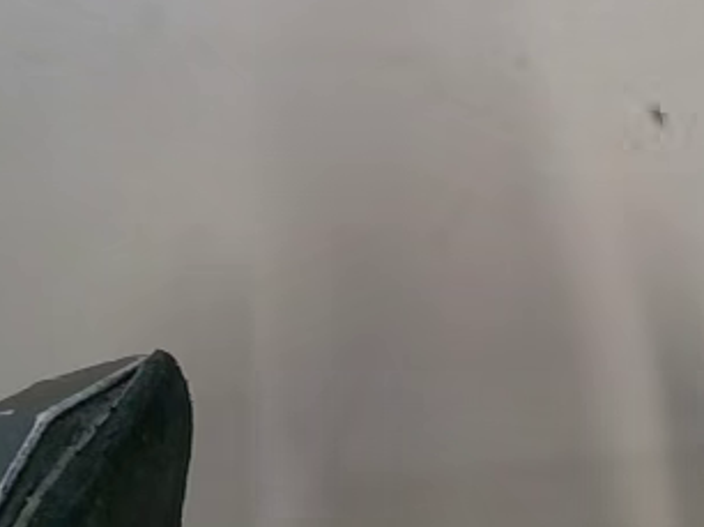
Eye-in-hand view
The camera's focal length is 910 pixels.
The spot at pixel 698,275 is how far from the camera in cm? 15.3 cm
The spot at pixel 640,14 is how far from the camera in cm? 17.0 cm
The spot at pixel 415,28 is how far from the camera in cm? 16.9 cm
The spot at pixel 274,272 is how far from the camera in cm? 15.2 cm
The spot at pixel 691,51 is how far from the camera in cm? 16.7 cm
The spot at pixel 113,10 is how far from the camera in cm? 17.0 cm
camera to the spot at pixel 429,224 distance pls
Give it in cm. 15.6 cm
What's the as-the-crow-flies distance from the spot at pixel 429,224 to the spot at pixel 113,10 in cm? 7.0 cm
